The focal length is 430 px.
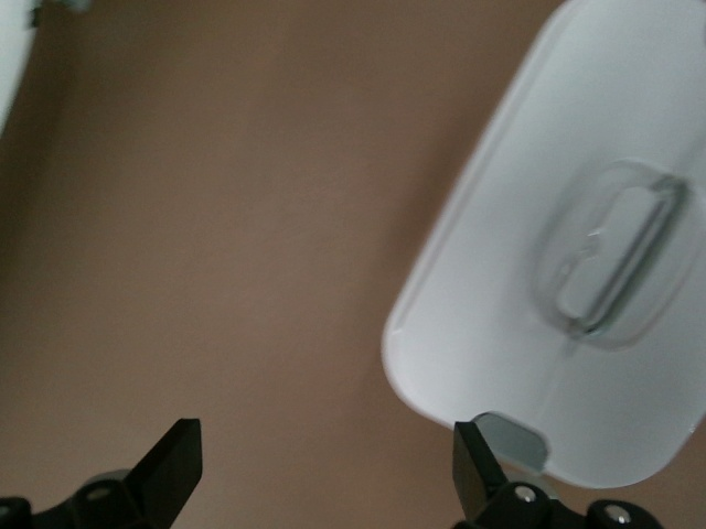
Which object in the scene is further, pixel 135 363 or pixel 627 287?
pixel 135 363

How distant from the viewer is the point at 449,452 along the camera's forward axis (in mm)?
476

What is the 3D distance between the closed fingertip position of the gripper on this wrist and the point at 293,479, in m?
0.38

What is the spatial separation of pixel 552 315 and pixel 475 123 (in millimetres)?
207

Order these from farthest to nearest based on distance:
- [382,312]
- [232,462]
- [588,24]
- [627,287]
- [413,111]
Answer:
[232,462]
[382,312]
[413,111]
[627,287]
[588,24]

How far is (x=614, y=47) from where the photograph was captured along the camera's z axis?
10.71 inches

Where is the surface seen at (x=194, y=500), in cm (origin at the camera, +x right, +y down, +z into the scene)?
(-19.0, 27.3, 49.9)

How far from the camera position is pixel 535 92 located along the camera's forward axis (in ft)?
0.91

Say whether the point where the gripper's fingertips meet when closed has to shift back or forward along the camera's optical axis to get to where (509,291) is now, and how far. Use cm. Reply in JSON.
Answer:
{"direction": "forward", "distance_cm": 13.8}

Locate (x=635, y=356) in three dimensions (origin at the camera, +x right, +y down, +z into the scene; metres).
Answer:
(0.204, 0.064, 0.309)

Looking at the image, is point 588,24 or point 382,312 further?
point 382,312

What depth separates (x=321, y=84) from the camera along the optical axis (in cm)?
41.3

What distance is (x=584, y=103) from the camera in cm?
27.9

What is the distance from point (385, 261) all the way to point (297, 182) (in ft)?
0.39

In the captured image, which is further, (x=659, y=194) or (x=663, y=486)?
(x=663, y=486)

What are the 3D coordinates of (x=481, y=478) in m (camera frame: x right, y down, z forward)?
(0.034, 0.057, 0.114)

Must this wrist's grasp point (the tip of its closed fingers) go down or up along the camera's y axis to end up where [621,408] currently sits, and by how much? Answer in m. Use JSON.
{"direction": "down", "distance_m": 0.042}

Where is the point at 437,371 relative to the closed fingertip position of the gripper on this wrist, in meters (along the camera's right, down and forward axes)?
(0.070, 0.014, 0.151)

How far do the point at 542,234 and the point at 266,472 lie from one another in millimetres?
397

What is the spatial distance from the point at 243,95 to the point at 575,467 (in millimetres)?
436

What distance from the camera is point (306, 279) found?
0.45 metres

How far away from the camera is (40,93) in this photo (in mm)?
425

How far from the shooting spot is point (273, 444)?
0.48 meters

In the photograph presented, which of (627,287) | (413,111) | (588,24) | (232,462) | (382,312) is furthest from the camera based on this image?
(232,462)

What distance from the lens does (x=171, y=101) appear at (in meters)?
0.42

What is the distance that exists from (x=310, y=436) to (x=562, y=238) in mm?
340

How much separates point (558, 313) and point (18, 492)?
62.6cm
